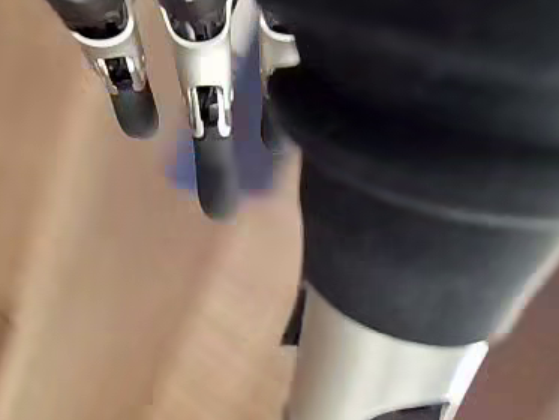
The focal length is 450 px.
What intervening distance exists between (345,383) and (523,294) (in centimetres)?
2.9

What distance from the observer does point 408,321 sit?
6.5cm

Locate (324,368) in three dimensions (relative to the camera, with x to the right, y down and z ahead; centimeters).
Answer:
(0.7, 2.6, 7.3)

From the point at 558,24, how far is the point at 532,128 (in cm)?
1.1

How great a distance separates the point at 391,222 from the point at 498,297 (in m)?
0.018

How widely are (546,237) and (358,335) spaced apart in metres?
0.028

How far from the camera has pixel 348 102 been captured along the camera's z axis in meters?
0.062

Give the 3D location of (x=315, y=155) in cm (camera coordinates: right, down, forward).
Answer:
(0.5, -0.8, 6.3)

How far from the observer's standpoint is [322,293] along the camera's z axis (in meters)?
0.072

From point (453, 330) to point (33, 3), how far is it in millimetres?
760

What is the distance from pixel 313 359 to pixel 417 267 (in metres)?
0.024

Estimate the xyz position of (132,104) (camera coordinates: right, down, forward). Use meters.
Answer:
(-0.050, -0.036, 0.154)

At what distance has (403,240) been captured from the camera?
62mm

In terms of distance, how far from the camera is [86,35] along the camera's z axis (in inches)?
4.88

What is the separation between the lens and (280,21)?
0.222 ft

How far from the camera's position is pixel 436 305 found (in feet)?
0.208

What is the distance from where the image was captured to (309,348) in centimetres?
7.5

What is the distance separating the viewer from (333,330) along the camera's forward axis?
2.80 inches
